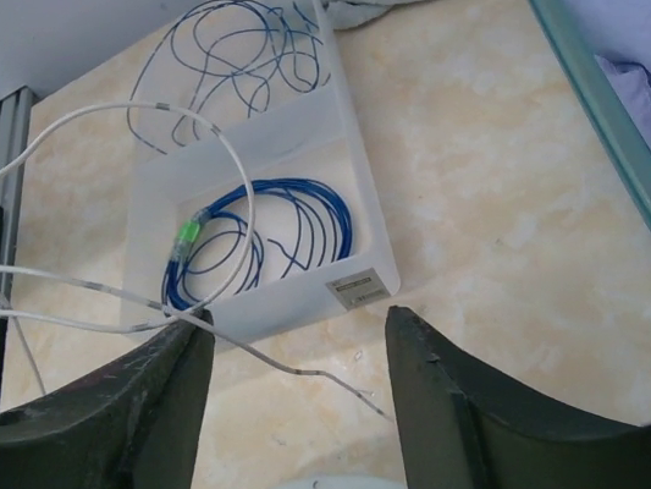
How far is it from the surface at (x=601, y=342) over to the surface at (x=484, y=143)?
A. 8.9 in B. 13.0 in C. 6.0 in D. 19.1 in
C.
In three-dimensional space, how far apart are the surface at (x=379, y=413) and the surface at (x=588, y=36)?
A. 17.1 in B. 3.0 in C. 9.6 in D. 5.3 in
C.
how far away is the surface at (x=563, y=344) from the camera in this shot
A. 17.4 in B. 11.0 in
B.
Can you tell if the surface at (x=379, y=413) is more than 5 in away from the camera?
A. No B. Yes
B.
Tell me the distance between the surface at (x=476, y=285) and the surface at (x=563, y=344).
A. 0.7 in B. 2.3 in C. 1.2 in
B.
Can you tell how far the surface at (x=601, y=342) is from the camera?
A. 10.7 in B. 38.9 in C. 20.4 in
A.
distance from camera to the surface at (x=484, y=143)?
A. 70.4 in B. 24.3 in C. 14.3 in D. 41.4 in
C.
